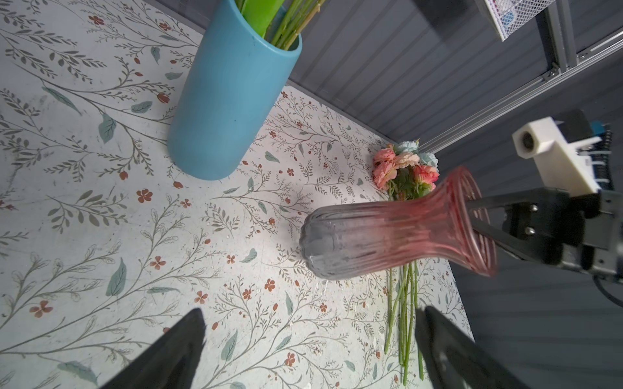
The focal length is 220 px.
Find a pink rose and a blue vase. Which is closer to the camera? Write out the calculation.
Pink rose: pixel (384, 173), depth ≈ 58.6 cm
Blue vase: pixel (241, 69), depth ≈ 18.4 cm
Comparison: 18.4 < 58.6
Answer: blue vase
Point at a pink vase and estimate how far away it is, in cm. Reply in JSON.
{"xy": [358, 239], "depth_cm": 25.6}
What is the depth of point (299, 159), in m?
0.46
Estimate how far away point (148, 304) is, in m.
0.23
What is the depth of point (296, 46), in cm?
20.1
